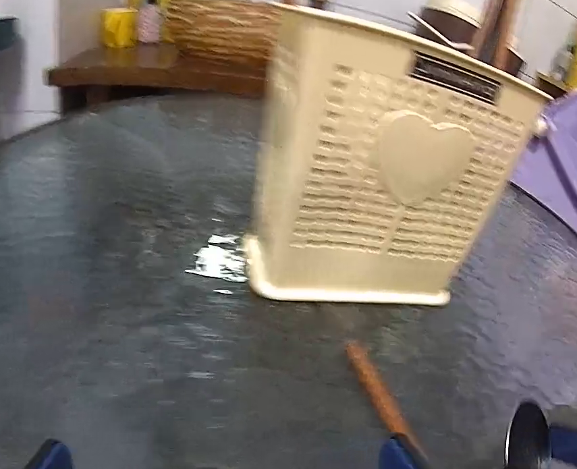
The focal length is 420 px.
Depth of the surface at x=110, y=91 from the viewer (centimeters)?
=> 75.7 cm
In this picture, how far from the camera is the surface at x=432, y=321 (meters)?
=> 0.255 m
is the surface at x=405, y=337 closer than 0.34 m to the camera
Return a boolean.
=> true
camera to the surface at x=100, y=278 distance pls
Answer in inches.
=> 8.9 in
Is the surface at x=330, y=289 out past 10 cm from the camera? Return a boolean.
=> true
